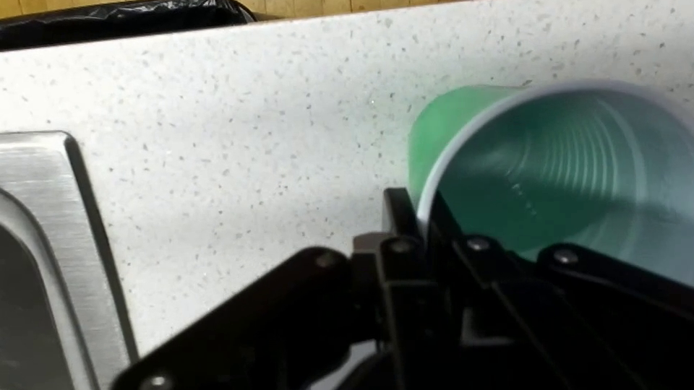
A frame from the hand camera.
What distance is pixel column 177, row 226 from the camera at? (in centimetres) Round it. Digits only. 29
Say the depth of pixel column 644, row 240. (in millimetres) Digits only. 187
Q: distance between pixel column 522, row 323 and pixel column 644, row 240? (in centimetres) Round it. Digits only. 12
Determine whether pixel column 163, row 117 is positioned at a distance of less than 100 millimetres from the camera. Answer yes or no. no
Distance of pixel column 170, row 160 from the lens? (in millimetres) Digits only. 273
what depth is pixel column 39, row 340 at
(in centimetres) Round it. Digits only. 48
